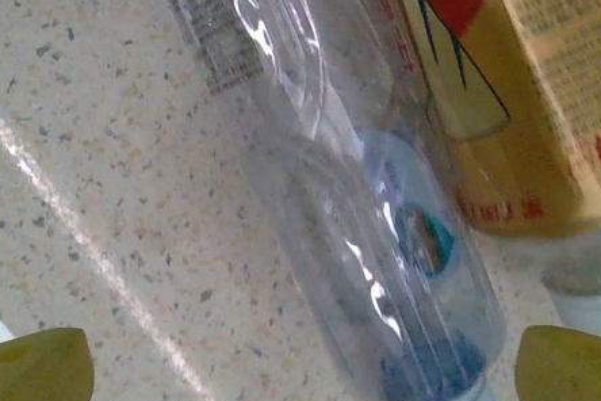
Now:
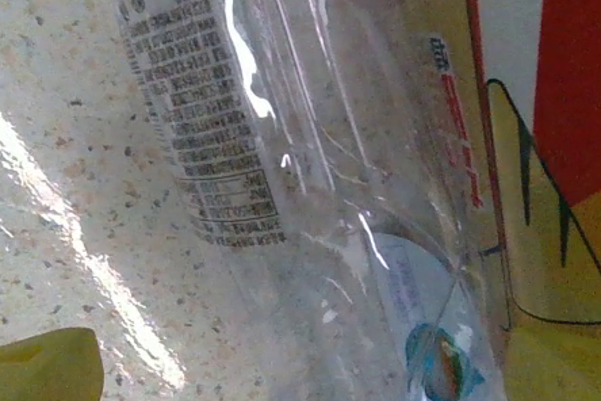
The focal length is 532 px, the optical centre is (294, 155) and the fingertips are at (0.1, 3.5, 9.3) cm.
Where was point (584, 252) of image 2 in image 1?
[475, 74]
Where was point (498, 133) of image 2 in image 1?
[406, 0]
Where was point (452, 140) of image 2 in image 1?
[388, 26]
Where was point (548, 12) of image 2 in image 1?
out of view
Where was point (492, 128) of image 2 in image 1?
out of view
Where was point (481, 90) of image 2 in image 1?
out of view
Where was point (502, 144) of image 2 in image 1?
[409, 7]
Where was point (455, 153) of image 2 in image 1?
[392, 37]
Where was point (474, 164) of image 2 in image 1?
[402, 36]
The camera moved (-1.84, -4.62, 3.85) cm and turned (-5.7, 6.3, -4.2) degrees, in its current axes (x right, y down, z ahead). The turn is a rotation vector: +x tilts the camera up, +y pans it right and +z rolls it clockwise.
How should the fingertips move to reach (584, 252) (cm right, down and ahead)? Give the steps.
In image 1: (475, 74)
Lens distortion: small
Without the rotation = (475, 74) rotated by (5.7, -6.3, 4.2) degrees = (422, 34)
Disparity in y = 34 - 252 = -218 px
Pixels from centre = 34 - 155 = -121 px
Depth = (focal length * move down - pixels from centre * move ahead) / disparity = (532 * (-4.62) - (-121) * 3.85) / (-218) = (-2457.84 - (-465.85)) / (-218) = -1991.99 / (-218) = 9.1 cm
Right of the camera = (x - centre x) * depth / focal length = (584 - 294) * 9.1 / 532 = 5.0 cm
Down from the camera = (y - centre y) * depth / focal length = (252 - 155) * 9.1 / 532 = 1.7 cm
From the fingertips = (right, down, depth) - fingertips = (5.0, 1.7, 9.1) - (0.1, 3.5, 9.3) = (4.9, -1.8, -0.2) cm
Between the fingers? maybe
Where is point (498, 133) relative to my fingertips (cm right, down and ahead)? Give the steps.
In image 1: (406, 0)
Lens distortion: small
Without the rotation = (406, 0) rotated by (5.7, -6.3, 4.2) degrees = (362, -49)
Disparity in y = -49 - 133 = -182 px
Pixels from centre = -49 - 155 = -204 px
Depth = (focal length * move down - pixels from centre * move ahead) / disparity = (532 * (-4.62) - (-204) * 3.85) / (-182) = (-2457.84 - (-785.4)) / (-182) = -1672.44 / (-182) = 9.2 cm
Right of the camera = (x - centre x) * depth / focal length = (498 - 294) * 9.2 / 532 = 3.5 cm
Down from the camera = (y - centre y) * depth / focal length = (133 - 155) * 9.2 / 532 = -0.4 cm
From the fingertips = (right, down, depth) - fingertips = (3.5, -0.4, 9.2) - (0.1, 3.5, 9.3) = (3.4, -3.9, -0.1) cm
Between the fingers? no
